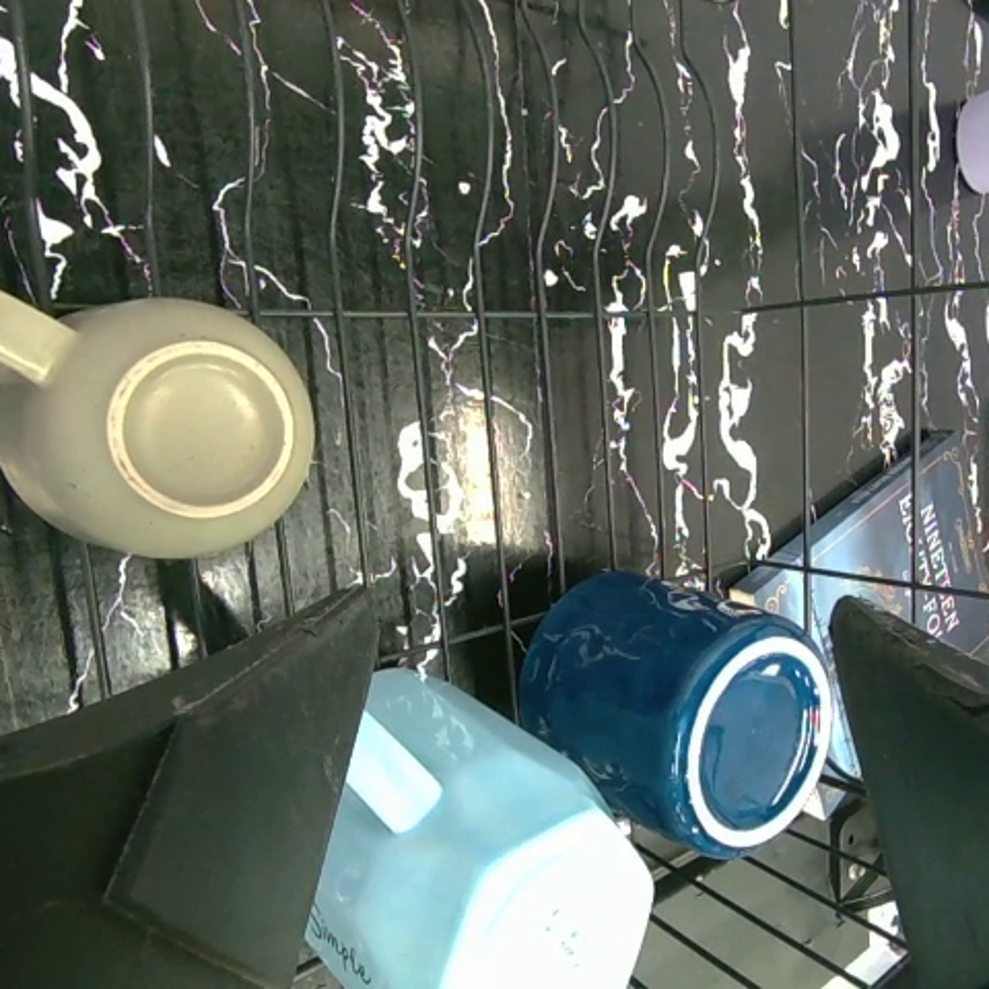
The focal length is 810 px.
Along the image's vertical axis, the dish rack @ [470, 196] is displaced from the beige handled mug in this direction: up.
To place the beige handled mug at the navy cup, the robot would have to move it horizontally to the right in the image.
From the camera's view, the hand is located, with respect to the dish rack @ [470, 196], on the right.
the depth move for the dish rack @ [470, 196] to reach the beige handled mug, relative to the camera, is closer
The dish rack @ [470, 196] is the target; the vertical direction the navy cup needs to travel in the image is up.
